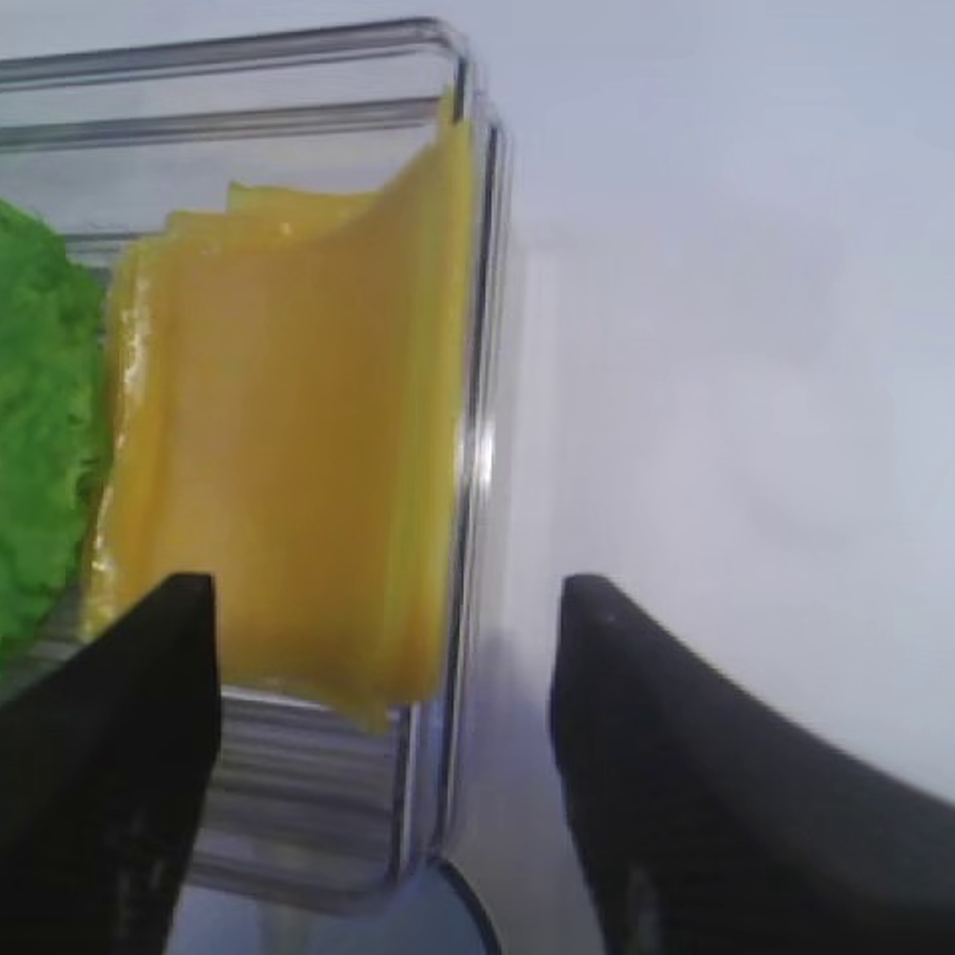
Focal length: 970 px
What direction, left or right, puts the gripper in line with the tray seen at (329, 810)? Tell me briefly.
Left!
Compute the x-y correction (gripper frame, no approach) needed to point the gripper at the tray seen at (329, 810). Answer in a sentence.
It's 11 mm to the left and 70 mm down in the gripper's frame.
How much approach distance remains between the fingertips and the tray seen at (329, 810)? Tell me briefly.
49 mm more.
